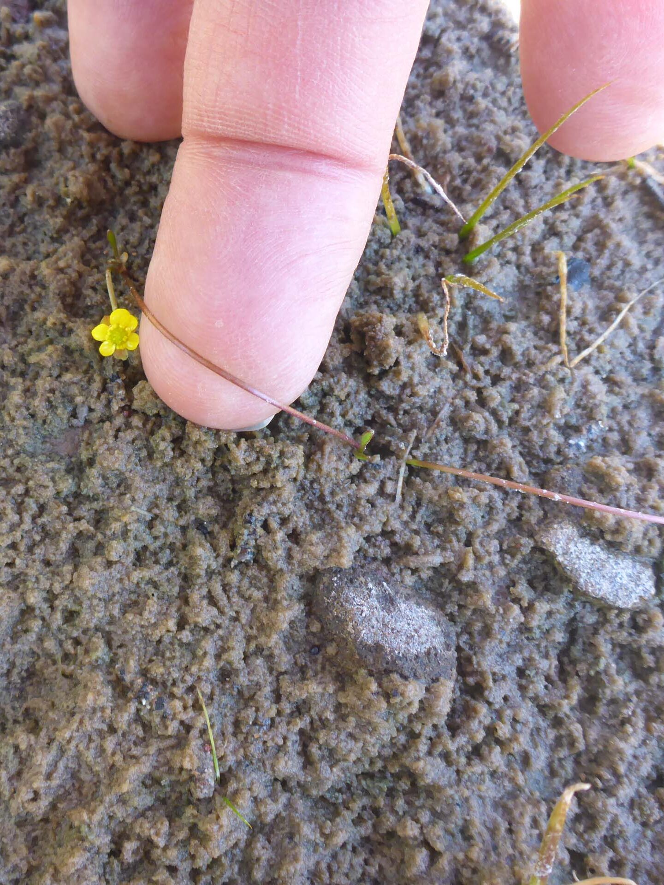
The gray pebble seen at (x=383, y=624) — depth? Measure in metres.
0.07 m

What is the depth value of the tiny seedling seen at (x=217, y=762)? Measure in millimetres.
62 mm

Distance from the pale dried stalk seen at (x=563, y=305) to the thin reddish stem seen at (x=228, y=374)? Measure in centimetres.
3 cm

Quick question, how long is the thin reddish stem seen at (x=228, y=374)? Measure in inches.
1 in

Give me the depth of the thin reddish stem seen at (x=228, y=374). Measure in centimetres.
6 cm

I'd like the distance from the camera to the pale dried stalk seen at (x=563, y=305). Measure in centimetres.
7 cm

